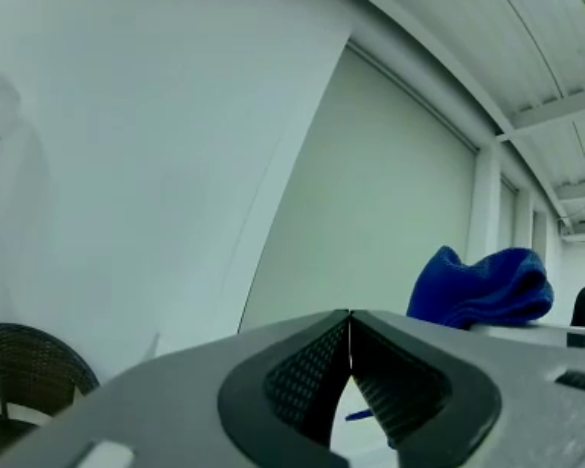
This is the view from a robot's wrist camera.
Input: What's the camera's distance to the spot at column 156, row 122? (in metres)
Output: 0.843 metres
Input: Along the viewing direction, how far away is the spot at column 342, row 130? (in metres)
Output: 1.238 metres
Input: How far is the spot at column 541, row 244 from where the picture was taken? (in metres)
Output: 1.860 metres
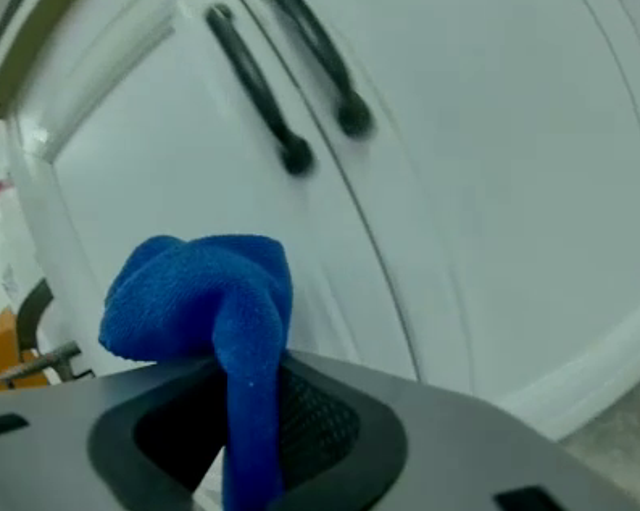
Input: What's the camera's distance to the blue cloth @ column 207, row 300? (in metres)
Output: 0.079 metres
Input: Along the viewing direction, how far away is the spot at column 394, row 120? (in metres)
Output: 0.125 metres
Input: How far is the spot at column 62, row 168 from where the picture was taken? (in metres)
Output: 0.139 metres
